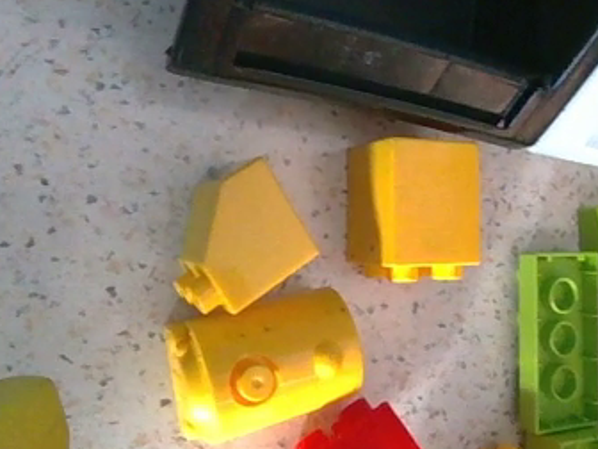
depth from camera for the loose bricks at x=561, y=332 10.0 inches
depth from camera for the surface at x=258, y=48 7.1 inches
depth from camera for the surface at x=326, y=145 9.0 inches
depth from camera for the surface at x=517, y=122 8.3 inches
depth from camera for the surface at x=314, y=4 8.8 inches
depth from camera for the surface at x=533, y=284 9.5 inches
